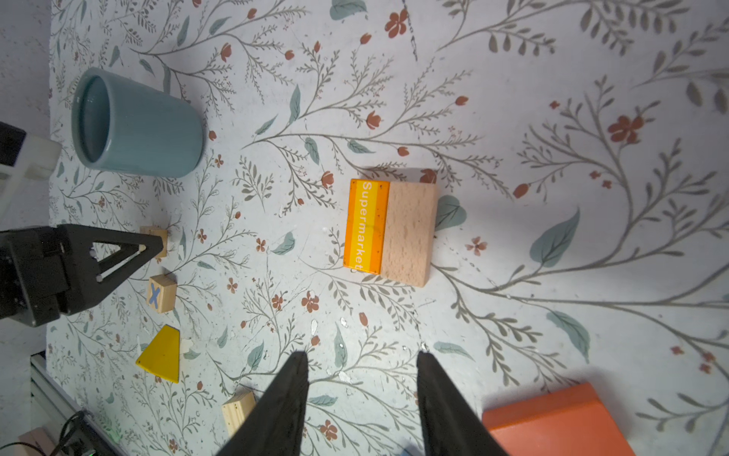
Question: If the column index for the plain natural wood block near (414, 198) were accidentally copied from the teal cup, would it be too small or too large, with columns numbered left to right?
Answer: too small

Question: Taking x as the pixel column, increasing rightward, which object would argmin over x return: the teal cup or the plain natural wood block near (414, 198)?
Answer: the teal cup

